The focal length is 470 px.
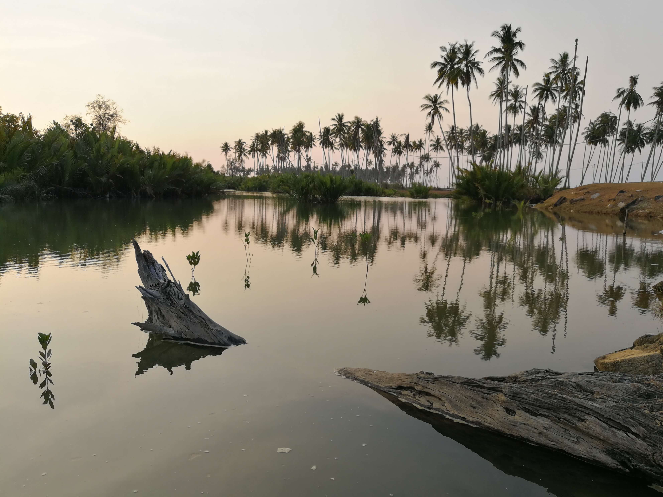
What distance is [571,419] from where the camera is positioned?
2600mm

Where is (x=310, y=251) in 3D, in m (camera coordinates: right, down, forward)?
(-0.40, 0.05, 8.95)

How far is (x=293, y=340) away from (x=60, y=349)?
1.85 meters

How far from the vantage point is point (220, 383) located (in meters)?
3.21

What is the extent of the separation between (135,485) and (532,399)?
7.11ft

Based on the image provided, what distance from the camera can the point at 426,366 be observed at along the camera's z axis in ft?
11.9

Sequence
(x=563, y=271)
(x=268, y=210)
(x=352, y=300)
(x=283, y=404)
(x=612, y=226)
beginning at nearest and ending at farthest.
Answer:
(x=283, y=404), (x=352, y=300), (x=563, y=271), (x=612, y=226), (x=268, y=210)

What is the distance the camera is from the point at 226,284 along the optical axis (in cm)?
605

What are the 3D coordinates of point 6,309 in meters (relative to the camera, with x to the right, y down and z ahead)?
(-3.20, 0.60, 4.59)

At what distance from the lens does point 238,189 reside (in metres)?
55.7

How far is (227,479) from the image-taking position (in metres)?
2.21

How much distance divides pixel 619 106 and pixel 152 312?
2305 inches

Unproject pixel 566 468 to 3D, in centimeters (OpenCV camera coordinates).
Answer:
(125, 117, 248)

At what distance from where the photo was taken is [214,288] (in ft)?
19.0

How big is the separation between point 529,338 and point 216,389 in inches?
114

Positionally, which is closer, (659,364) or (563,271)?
(659,364)

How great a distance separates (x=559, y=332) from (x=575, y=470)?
229 centimetres

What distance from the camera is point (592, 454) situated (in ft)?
8.20

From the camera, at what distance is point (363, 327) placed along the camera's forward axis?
4.50 meters

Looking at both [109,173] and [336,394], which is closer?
[336,394]

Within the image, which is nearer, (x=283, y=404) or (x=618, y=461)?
(x=618, y=461)

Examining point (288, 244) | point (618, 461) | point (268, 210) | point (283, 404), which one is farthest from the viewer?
point (268, 210)

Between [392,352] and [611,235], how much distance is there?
11696 millimetres
